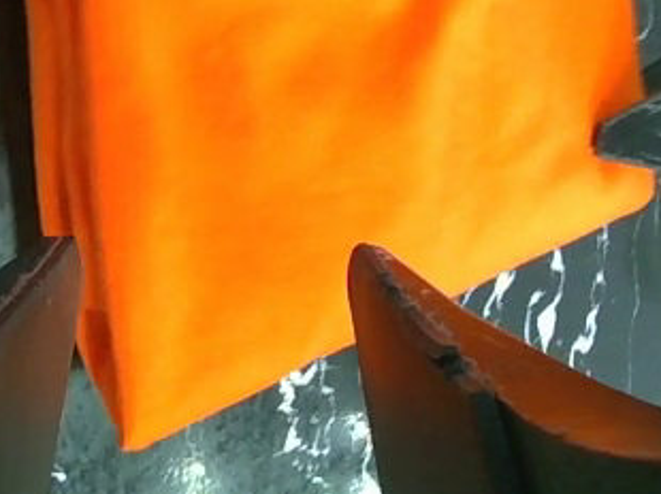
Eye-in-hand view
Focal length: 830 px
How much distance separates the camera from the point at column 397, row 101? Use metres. 0.223 metres from the camera.
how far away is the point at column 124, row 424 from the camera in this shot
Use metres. Somewhere near 0.186 metres.
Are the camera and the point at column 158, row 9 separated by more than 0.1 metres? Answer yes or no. Yes.
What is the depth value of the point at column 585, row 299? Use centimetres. Looks like 41.1 centimetres.
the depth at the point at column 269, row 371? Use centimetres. Roughly 21.8 centimetres from the viewpoint.
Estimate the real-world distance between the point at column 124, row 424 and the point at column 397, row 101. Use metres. ~0.108 metres
